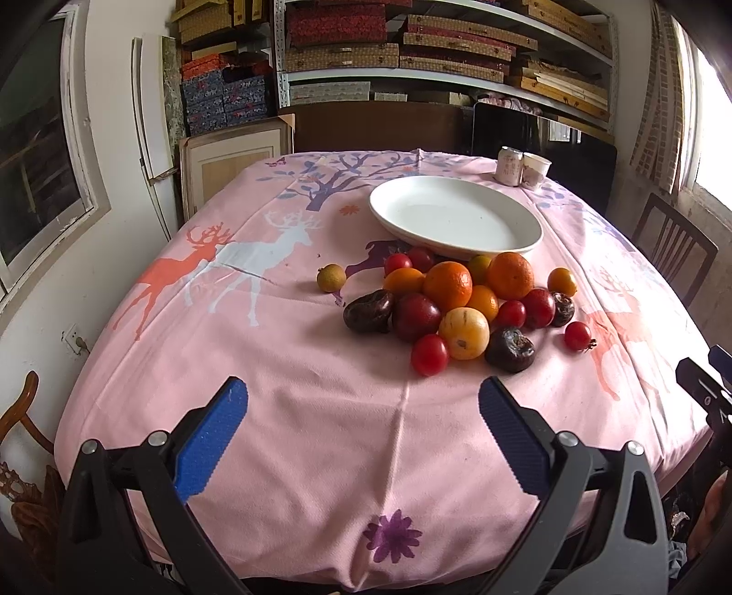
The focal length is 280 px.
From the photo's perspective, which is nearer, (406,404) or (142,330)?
(406,404)

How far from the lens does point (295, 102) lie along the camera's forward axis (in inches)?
44.48

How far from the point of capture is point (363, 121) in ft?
3.788

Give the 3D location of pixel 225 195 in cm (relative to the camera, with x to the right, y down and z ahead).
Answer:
(-28.1, -21.8, 50.0)

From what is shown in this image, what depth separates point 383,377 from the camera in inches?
8.25

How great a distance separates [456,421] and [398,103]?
4.534 feet

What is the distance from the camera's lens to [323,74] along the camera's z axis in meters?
1.010

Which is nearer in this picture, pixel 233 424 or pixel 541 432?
pixel 541 432

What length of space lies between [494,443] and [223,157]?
153.6 cm

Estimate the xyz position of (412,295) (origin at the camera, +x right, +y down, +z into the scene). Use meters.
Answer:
(0.042, -0.005, 0.231)

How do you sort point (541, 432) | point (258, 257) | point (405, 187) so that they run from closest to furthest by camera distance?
point (541, 432) → point (258, 257) → point (405, 187)

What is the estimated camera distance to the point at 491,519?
0.115 m

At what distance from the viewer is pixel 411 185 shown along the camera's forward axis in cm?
45.2

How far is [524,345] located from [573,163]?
1540 mm

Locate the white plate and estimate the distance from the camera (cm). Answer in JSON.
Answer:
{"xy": [458, 215], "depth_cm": 41.1}

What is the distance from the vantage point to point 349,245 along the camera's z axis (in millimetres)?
356

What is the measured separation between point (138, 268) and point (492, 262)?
146.5cm

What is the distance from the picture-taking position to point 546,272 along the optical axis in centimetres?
31.4
